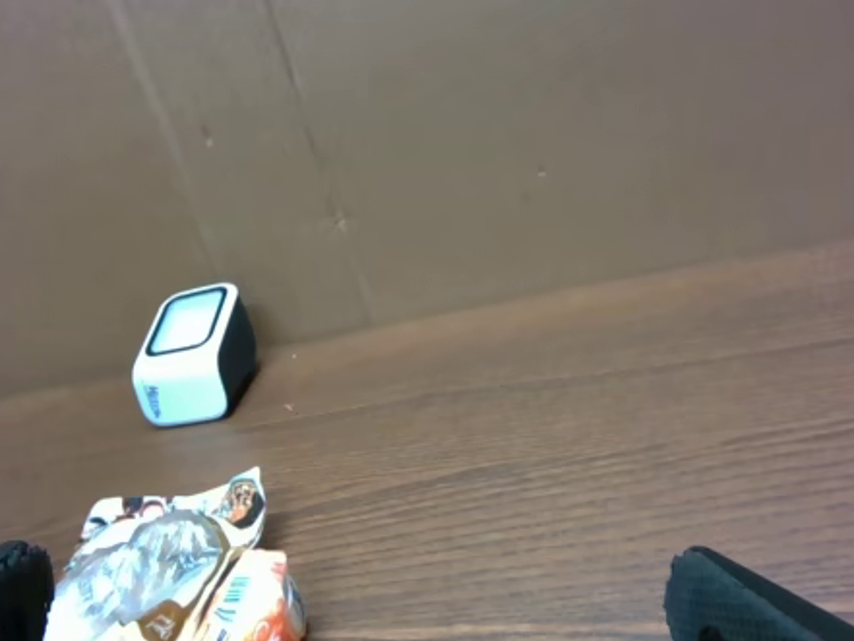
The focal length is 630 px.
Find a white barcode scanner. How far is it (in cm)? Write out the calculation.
Position in the image: (196, 359)
Edges: (132, 370), (255, 343)
Span in pixels = sqrt((255 - 132)**2 + (370 - 343)**2) = 126 px
Real span ~ 11.9 cm
Distance = focal length * real span / span in pixels = 630 * 11.9 / 126 = 59.5 cm
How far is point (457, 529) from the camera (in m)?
0.36
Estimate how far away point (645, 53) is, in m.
0.51
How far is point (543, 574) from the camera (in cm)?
31.7
